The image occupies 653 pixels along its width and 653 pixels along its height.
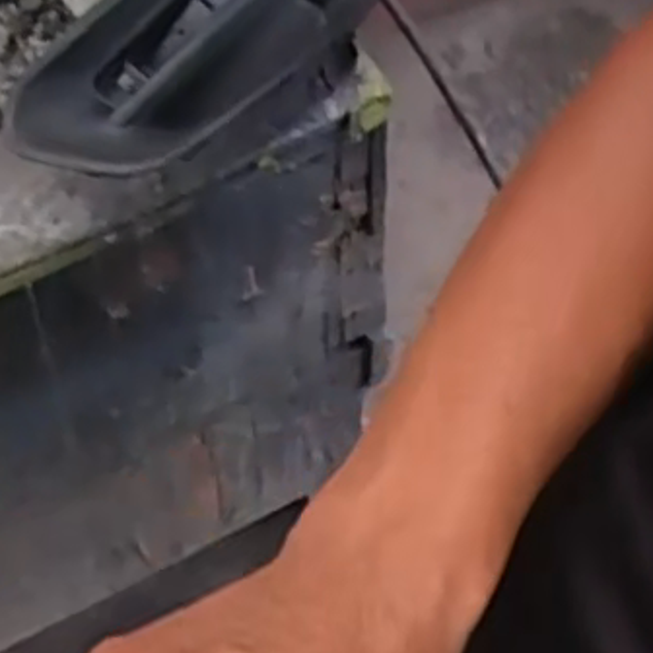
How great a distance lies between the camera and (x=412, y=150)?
1.750m

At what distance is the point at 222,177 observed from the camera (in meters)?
0.764

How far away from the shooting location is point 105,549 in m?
1.118

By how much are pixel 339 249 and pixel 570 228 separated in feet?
1.888

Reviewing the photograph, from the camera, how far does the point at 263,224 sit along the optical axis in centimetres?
83.6

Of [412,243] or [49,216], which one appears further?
[412,243]

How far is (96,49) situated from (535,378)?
19.98 inches

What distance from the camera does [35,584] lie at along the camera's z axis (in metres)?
1.097

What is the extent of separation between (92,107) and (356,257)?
0.292m

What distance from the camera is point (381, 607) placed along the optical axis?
0.929ft

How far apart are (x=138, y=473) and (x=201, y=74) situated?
1.449 feet

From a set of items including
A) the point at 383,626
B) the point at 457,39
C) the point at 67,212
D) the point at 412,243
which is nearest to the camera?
the point at 383,626

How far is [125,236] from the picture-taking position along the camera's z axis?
0.748m

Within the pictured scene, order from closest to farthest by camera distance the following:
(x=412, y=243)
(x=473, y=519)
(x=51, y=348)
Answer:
1. (x=473, y=519)
2. (x=51, y=348)
3. (x=412, y=243)

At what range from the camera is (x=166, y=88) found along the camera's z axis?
2.363 feet

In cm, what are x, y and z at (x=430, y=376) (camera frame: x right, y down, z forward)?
(3.1, 1.5, 33.1)

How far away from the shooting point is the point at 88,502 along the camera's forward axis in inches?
41.09

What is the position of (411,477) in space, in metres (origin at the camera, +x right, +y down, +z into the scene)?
(0.024, 0.043, 0.313)

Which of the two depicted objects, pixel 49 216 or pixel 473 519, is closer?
pixel 473 519

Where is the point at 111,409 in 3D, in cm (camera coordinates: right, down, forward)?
(-18.7, 7.2, 94.9)

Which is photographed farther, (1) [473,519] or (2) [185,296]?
(2) [185,296]

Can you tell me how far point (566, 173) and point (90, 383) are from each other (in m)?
0.606

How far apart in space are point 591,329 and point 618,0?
5.353 feet
